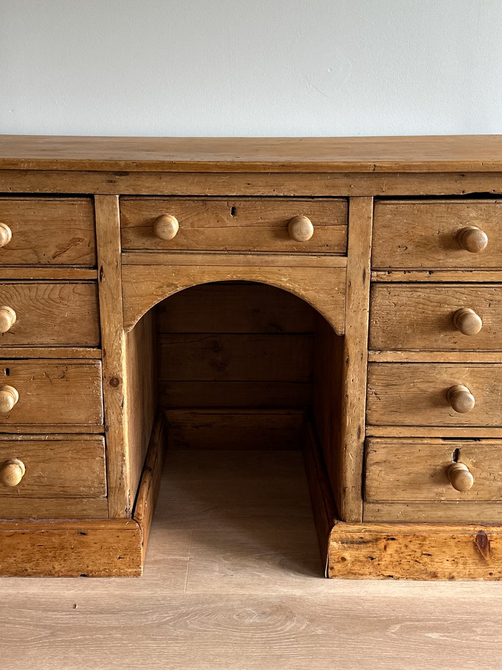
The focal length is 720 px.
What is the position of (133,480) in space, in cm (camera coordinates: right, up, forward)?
(-27, -33, 170)

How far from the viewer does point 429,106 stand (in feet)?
6.24

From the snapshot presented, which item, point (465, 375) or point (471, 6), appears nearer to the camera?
point (465, 375)

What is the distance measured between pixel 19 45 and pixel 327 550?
1478 millimetres

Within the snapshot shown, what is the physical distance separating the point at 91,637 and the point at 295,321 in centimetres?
100

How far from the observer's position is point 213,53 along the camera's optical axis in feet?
6.09

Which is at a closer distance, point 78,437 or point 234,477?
point 78,437

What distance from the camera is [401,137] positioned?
1.87 metres

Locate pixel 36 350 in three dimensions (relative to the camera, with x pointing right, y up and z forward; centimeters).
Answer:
(-45, -3, 150)

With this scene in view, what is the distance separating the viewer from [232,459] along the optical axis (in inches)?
83.9

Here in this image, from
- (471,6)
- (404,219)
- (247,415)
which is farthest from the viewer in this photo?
(247,415)

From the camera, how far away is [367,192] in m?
1.41

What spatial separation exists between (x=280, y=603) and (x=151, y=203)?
2.84 feet

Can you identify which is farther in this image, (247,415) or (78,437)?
(247,415)

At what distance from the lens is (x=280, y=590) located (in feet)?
5.21

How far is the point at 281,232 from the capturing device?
1429mm

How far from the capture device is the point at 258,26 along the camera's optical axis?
1837 mm

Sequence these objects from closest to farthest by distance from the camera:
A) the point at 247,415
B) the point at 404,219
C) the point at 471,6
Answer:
the point at 404,219 → the point at 471,6 → the point at 247,415

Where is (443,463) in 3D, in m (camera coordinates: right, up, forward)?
(0.41, -0.27, 1.58)

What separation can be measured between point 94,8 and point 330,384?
115 cm

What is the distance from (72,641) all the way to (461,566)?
83 cm

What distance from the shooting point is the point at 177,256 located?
1.44 meters

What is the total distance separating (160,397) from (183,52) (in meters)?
0.99
